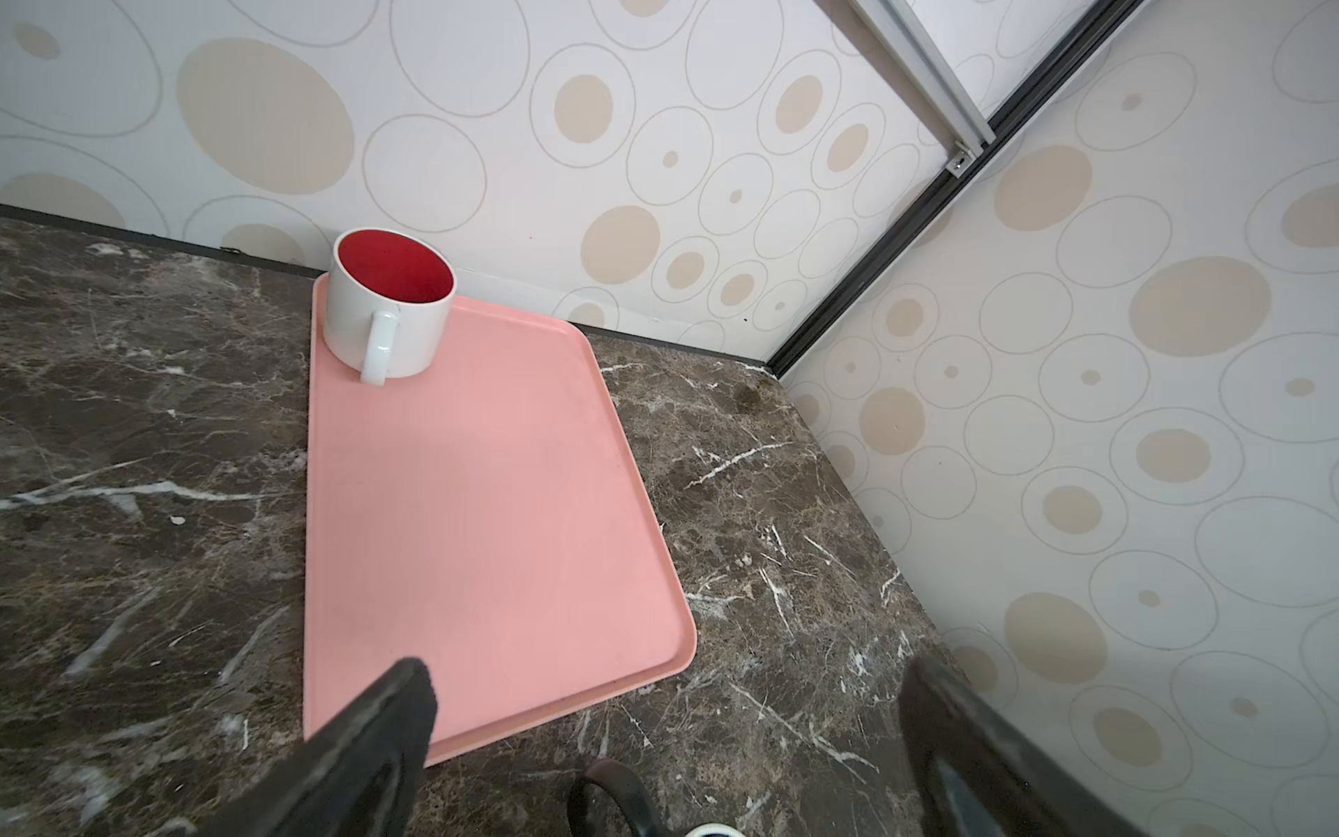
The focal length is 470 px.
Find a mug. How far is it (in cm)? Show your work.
Pixel: (392, 280)
Edge pixels: (373, 384), (401, 233)
Span in the image = √((401 − 373)² + (384 − 233)²) = 154 px
Actual span ≈ 11.8 cm
Depth = focal length × actual span ÷ span in the image = 470 × 11.8 ÷ 154 = 36.0 cm
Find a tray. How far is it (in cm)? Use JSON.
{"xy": [490, 562], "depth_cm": 34.5}
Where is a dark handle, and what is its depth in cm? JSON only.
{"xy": [616, 777], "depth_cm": 23.7}
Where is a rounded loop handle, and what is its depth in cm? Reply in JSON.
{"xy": [383, 321], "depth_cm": 33.4}
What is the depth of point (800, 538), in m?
0.587
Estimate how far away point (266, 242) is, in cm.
41.5
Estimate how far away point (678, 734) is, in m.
0.349
